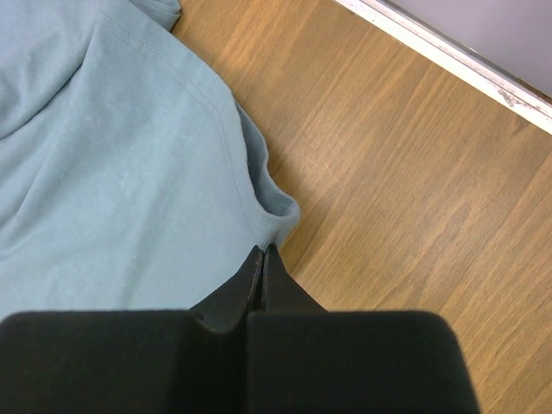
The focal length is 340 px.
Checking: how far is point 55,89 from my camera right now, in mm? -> Depth: 259 millimetres.
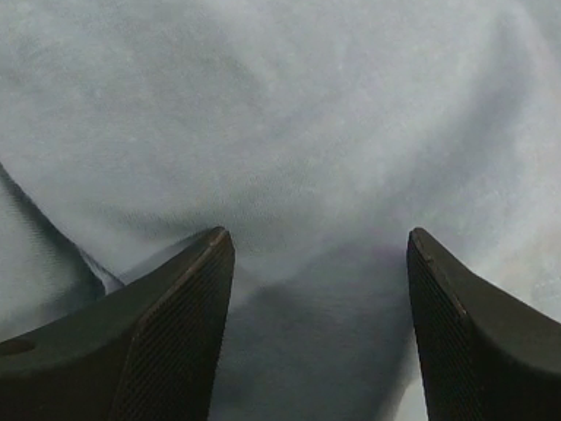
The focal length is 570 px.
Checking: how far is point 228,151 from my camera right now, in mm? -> Depth: 150 millimetres.
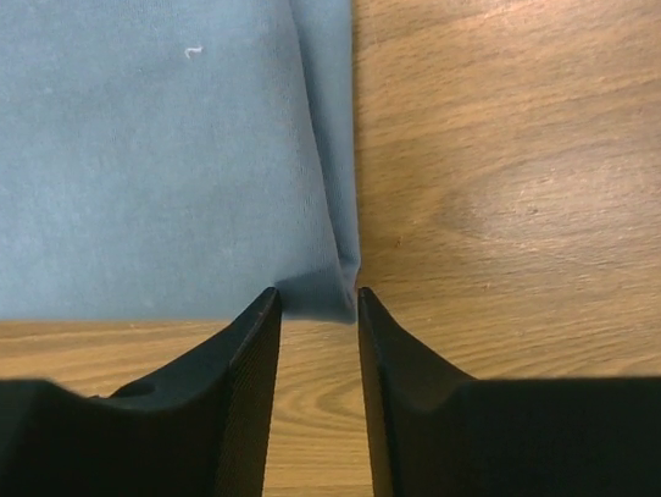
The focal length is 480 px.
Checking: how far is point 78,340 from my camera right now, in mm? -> Depth: 196 millimetres.
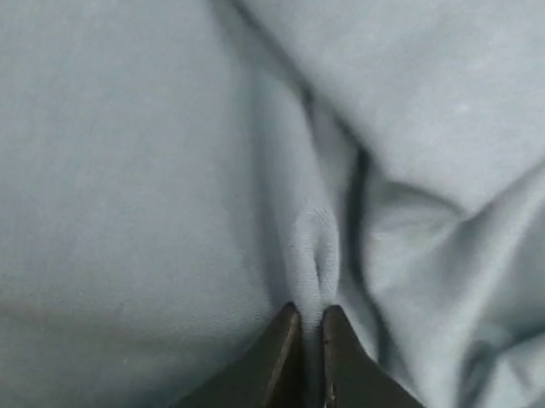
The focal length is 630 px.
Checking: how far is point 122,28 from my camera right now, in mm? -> Depth: 143 millimetres.
